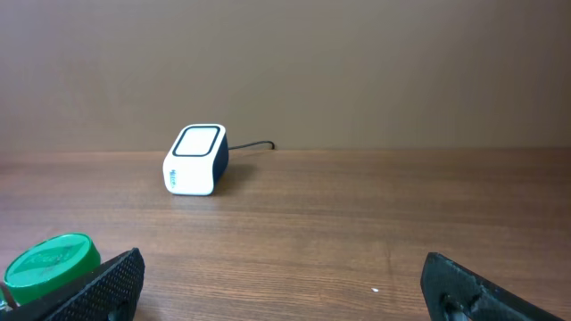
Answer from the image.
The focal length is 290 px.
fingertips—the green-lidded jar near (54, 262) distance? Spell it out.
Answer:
Two hundred fifty-six millimetres.
